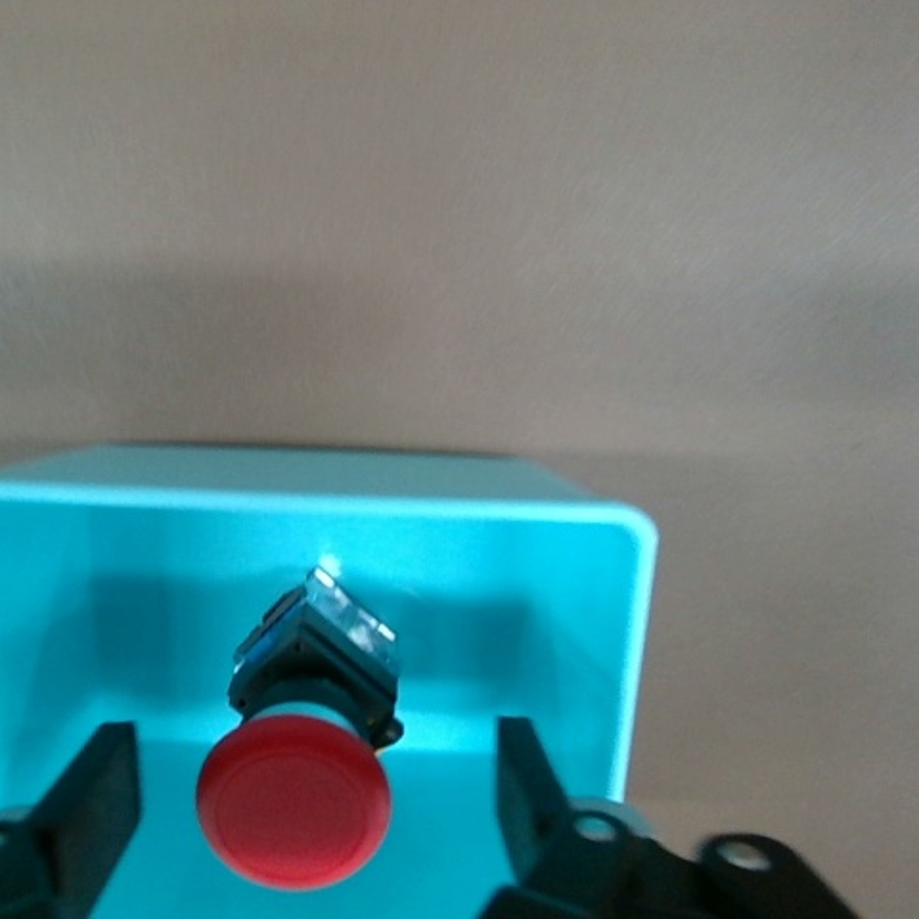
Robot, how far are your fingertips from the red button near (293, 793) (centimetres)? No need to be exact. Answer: 3 cm.
